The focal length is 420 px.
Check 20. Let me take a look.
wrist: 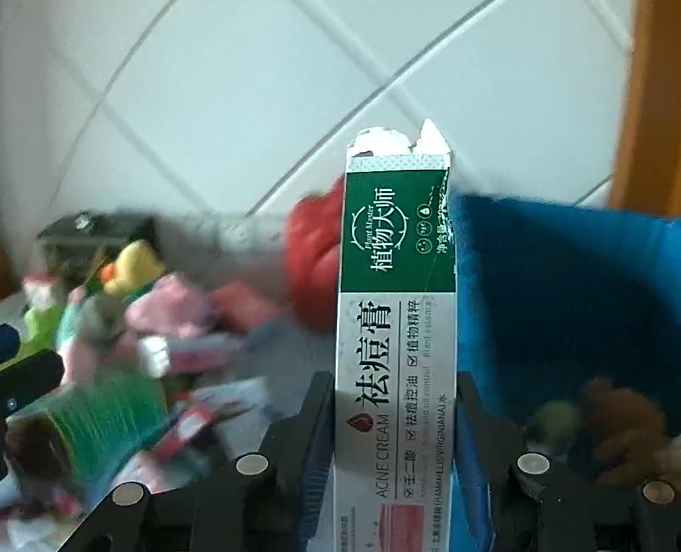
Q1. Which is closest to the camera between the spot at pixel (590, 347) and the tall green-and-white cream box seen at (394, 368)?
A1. The tall green-and-white cream box seen at (394, 368) is nearer.

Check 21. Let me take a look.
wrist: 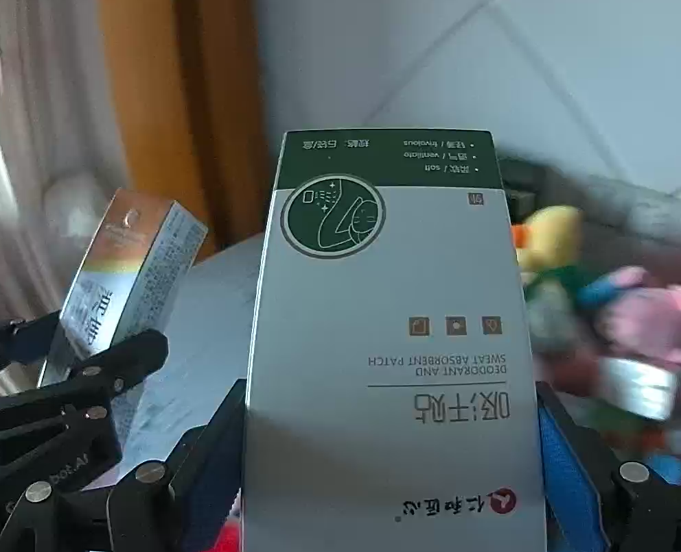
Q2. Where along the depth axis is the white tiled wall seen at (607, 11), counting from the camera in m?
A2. I'd say 0.420 m.

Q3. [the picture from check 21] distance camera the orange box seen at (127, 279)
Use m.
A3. 0.158 m or so.

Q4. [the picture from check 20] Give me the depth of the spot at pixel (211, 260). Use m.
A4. 0.863 m or so.

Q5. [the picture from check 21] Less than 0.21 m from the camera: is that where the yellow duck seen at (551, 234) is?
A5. nope

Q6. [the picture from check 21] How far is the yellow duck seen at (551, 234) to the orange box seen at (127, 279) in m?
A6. Straight line: 0.474 m.

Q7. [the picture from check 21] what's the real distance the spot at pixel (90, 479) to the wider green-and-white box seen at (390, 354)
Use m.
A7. I get 0.098 m.

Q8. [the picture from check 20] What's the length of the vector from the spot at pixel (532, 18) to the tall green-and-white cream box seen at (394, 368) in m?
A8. 0.752 m or so.

